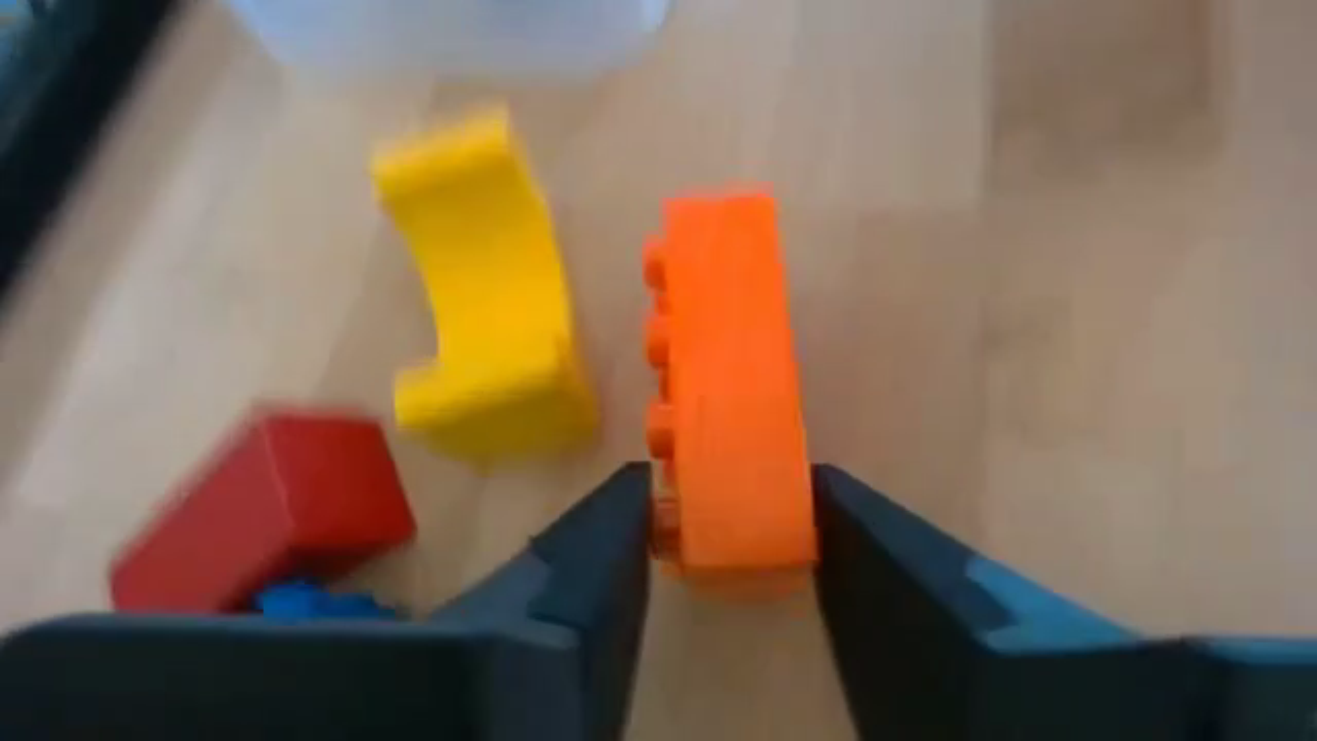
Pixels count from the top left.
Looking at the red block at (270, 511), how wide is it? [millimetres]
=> Something like 28 millimetres.
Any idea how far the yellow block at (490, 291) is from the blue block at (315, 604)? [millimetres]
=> That's roughly 66 millimetres.
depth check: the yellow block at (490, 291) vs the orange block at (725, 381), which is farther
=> The yellow block, I'd say.
